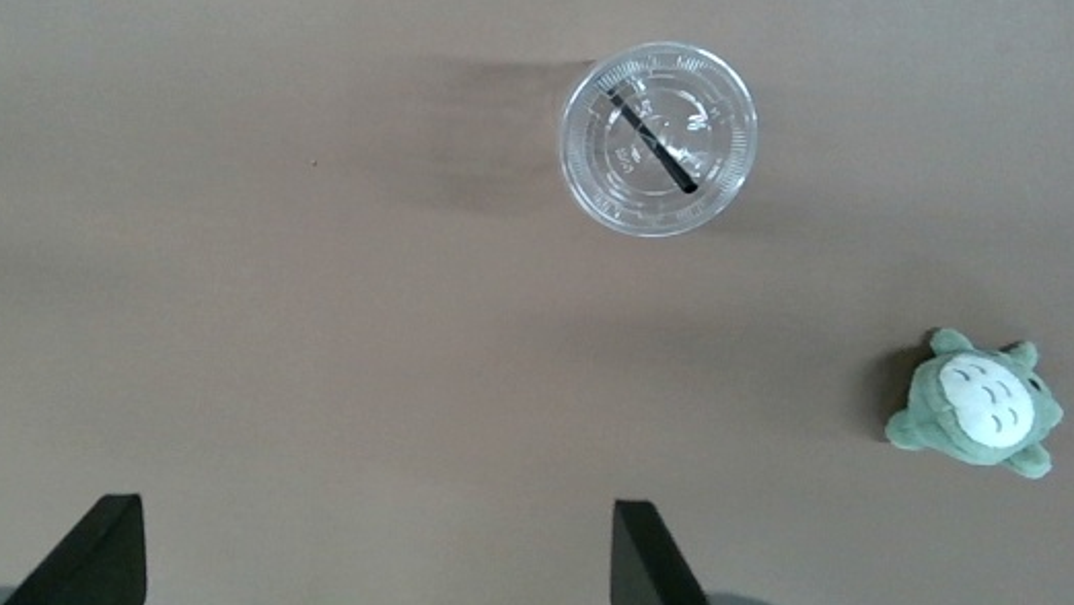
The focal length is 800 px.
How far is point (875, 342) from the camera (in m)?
0.58
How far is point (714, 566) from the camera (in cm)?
63.0
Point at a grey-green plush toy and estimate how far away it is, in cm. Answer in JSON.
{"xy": [980, 406], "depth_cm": 52.8}
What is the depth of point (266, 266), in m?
0.57
